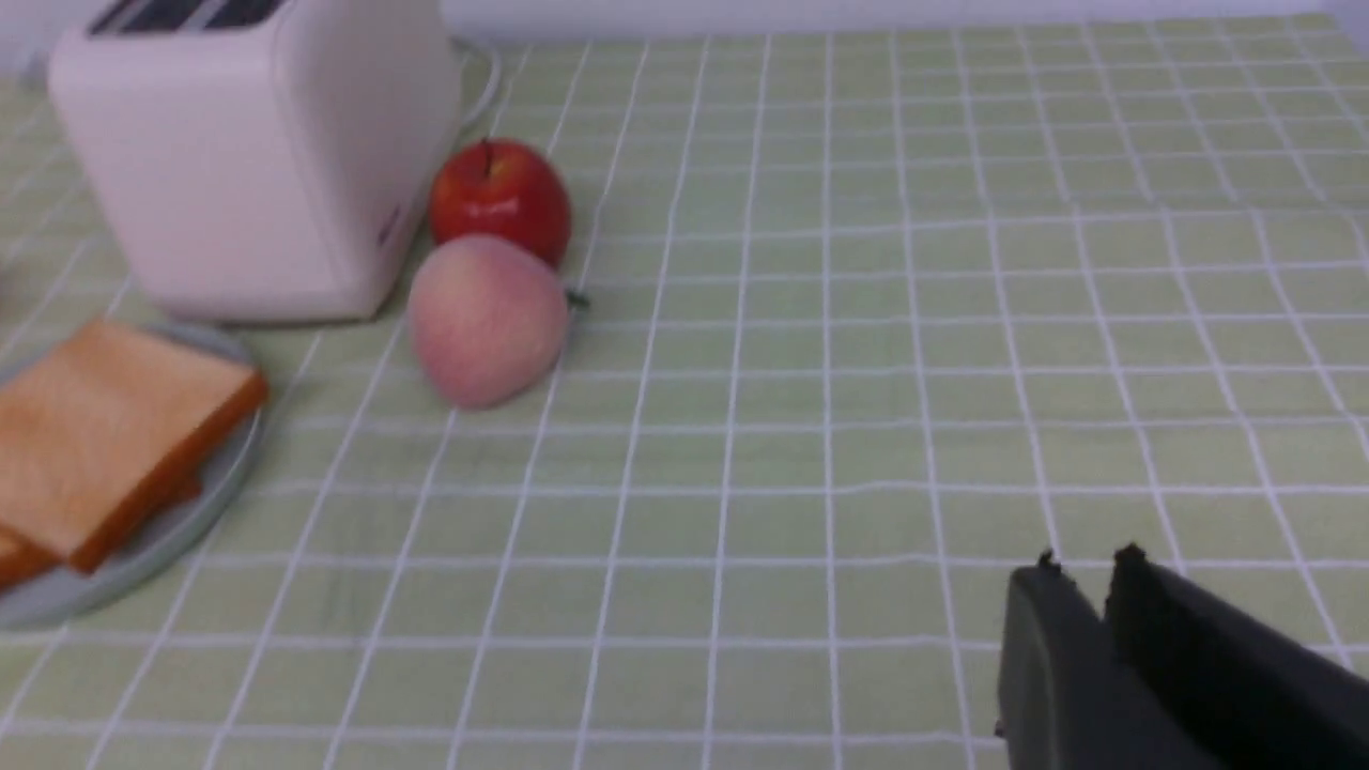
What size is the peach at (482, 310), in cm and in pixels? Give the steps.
Actual span ≈ 8.1 cm
Edge pixels: (447, 243), (524, 388)
Apparent span = sqrt((524 - 447)^2 + (388 - 243)^2) = 164 px
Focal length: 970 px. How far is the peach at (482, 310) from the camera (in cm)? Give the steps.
Depth = focal length * actual span / apparent span = 970 * 8.1 / 164 = 47.9 cm
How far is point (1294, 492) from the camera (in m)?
0.417
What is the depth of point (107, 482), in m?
0.442
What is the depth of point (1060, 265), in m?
0.537
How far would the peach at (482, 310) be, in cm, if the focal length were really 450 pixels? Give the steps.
Depth = focal length * actual span / apparent span = 450 * 8.1 / 164 = 22.2 cm
